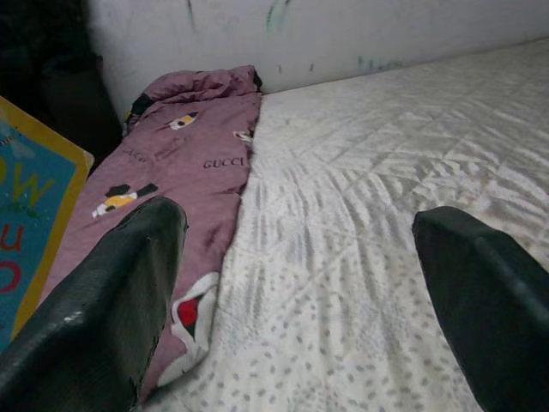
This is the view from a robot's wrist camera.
Locate the book and estimate the distance from the camera (m). (34, 215), 0.276 metres
